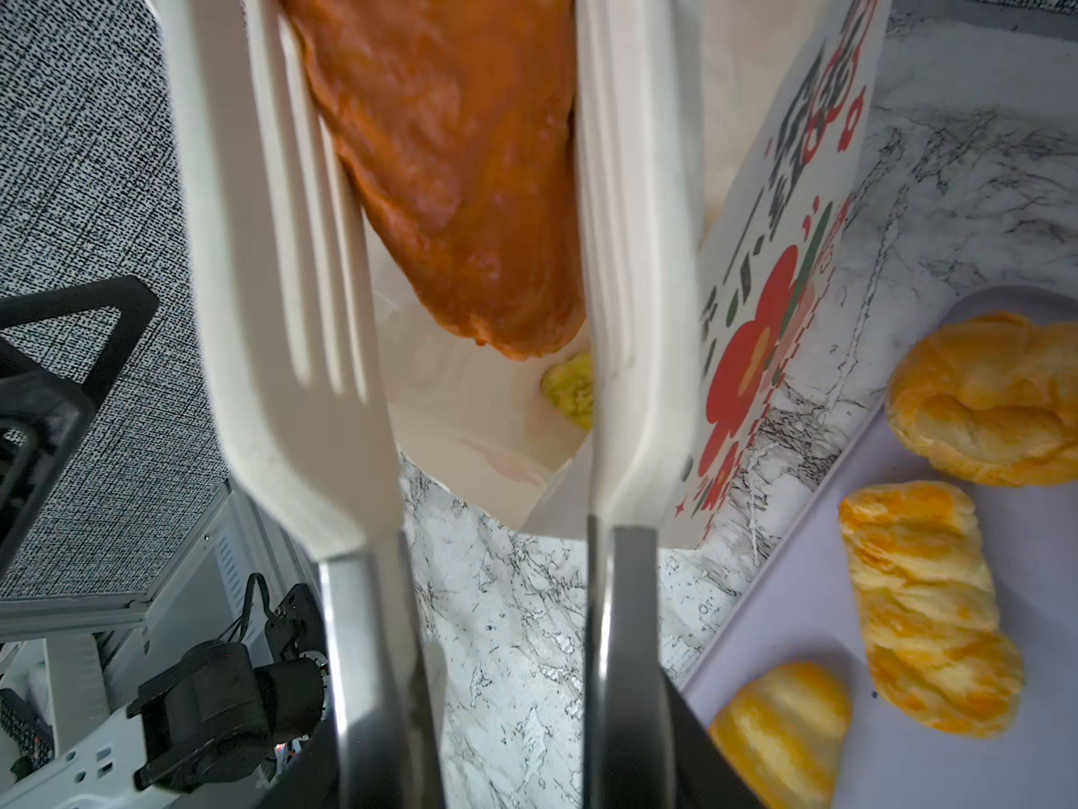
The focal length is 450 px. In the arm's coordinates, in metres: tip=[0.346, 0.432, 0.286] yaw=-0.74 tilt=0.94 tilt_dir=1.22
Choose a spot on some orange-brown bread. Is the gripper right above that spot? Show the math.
Orange-brown bread: at (440, 82)
Spot straight below the gripper: (519, 651)
Error right in the picture ~ 0.016 m (as if seen from straight overhead; perspective puts the point's pixel left of the landing spot)
Error up in the picture ~ 0.081 m
Picture right, in the arm's axes = (cos(yaw), sin(yaw)) = (cos(-0.74), sin(-0.74)) = (0.738, -0.674)
Picture up, in the arm's axes = (-sin(yaw), cos(yaw)) = (0.674, 0.738)
Move = error right * picture right + error up * picture up = 0.016 * (0.738, -0.674) + 0.081 * (0.674, 0.738) = (0.066, 0.049) m
New position = tip + move = (0.346, 0.432) + (0.066, 0.049) = (0.412, 0.481) m
Length of the move = sqrt(0.066**2 + 0.049**2) = 0.082 m
Lined up (within 0.02 m)? 0.082 >= 0.02, so no
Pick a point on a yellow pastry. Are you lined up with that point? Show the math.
Yellow pastry: at (1002, 402)
Spot straight below the gripper: (519, 651)
Error right in the picture ~ 0.166 m
Error up in the picture ~ 0.094 m
Picture right, in the arm's axes = (cos(yaw), sin(yaw)) = (cos(-0.74), sin(-0.74)) = (0.738, -0.674)
Picture up, in the arm's axes = (-sin(yaw), cos(yaw)) = (0.674, 0.738)
Move = error right * picture right + error up * picture up = 0.166 * (0.738, -0.674) + 0.094 * (0.674, 0.738) = (0.186, -0.043) m
New position = tip + move = (0.346, 0.432) + (0.186, -0.043) = (0.532, 0.389) m
Length of the move = sqrt(0.186**2 + (-0.043)**2) = 0.191 m
Lined up (within 0.02 m)? 0.191 >= 0.02, so no
